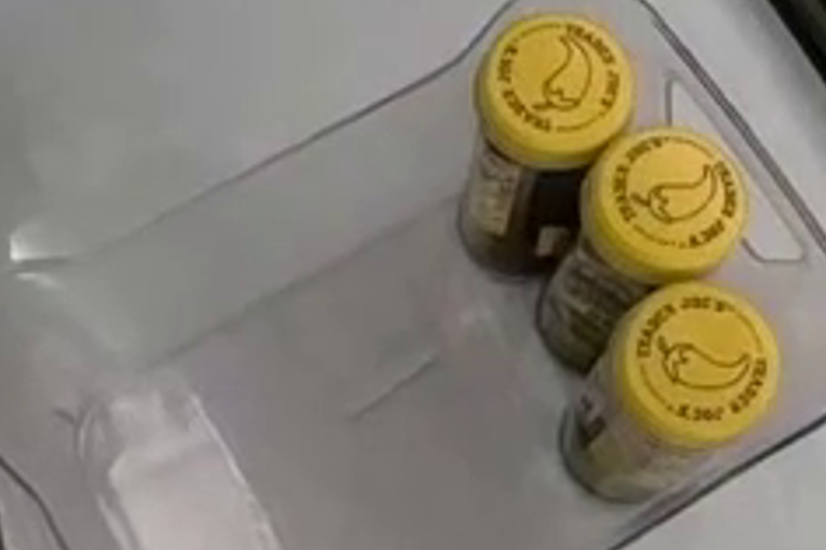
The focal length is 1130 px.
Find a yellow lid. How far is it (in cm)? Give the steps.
Pixel: (554, 82)
Edge pixels: (477, 91), (631, 91)
Size in pixels = 631 - 477 = 154 px
Real size ≈ 4.9 cm
Depth = focal length * real size / size in pixels = 1130 * 4.9 / 154 = 36.0 cm
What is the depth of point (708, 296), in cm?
33.7
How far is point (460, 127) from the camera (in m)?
0.48
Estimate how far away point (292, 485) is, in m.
0.44
